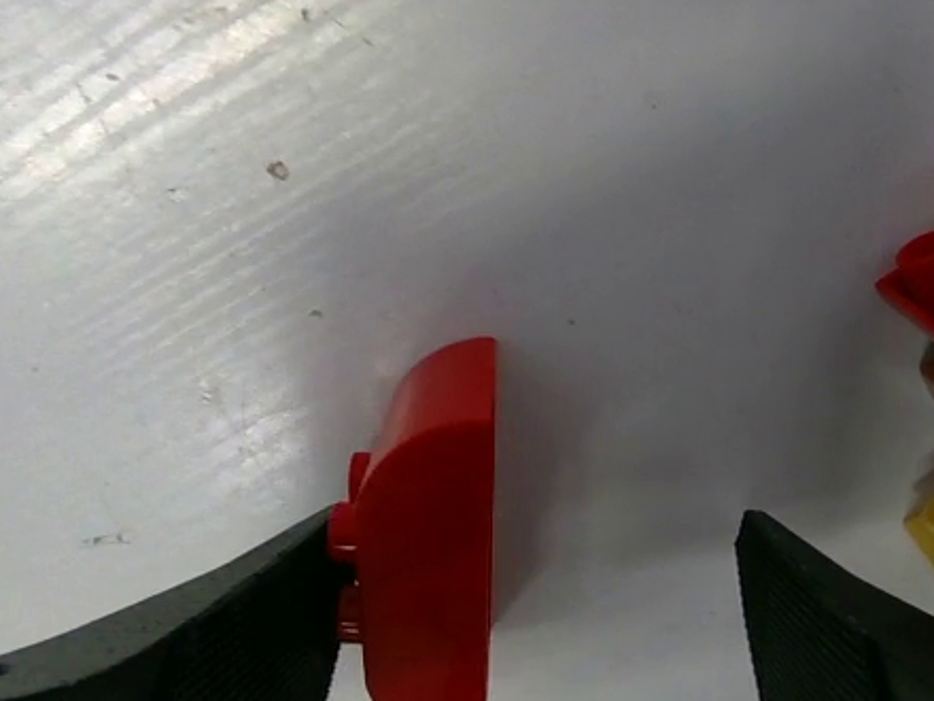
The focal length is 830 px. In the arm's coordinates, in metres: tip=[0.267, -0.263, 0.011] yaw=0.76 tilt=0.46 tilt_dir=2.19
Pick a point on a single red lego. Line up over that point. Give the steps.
Single red lego: pixel (431, 546)
Where the gripper would land: (543, 511)
Error right in the picture ≈ -0.016 m
Error up in the picture ≈ 0.014 m (measured in the arm's xy plane; from this camera angle, the point appears below the landing spot)
Picture right, in the arm's axes = (cos(yaw), sin(yaw)) = (cos(0.76), sin(0.76)) = (0.725, 0.689)
Picture up, in the arm's axes = (-sin(yaw), cos(yaw)) = (-0.689, 0.725)
Move = error right × picture right + error up × picture up = -0.016 × (0.725, 0.689) + 0.014 × (-0.689, 0.725) = (-0.021, -0.001) m
Target = tip + move = (0.267, -0.263) + (-0.021, -0.001) = (0.246, -0.264) m
Distance to move = √((-0.021)² + (-0.001)²) = 0.021 m
Lined up already (within 0.02 m)? 0.021 ≥ 0.02, so no
